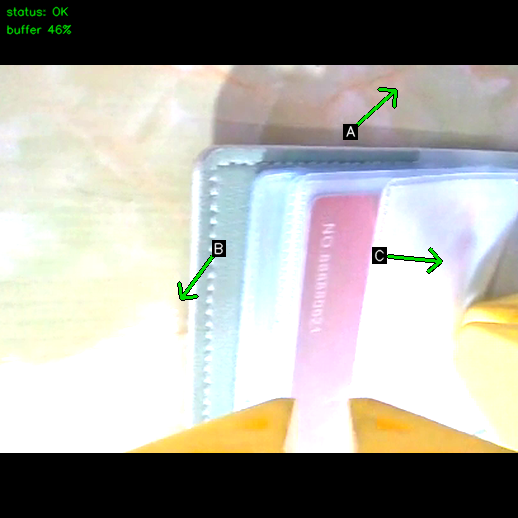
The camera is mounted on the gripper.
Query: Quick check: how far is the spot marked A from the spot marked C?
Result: 1.8 inches.
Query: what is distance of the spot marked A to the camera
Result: 4.6 inches.
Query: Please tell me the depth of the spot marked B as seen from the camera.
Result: 4.5 inches.
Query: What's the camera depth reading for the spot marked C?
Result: 5.1 inches.
